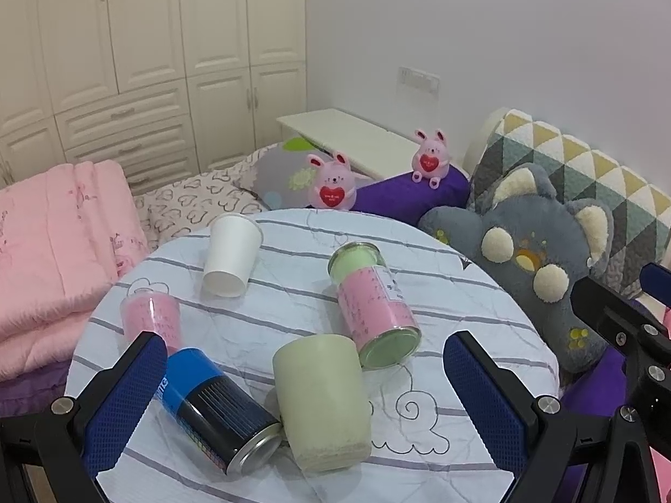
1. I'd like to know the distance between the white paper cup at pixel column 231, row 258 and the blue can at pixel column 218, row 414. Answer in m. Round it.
0.19 meters.
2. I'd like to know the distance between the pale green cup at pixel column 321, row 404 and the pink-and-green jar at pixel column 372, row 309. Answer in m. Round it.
0.11 meters.
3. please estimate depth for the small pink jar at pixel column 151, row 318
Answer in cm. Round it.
30 centimeters.
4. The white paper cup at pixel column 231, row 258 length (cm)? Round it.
10 centimeters.
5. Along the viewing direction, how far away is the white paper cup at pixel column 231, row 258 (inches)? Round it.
15 inches.
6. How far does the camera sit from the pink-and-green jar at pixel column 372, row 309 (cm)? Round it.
31 centimeters.
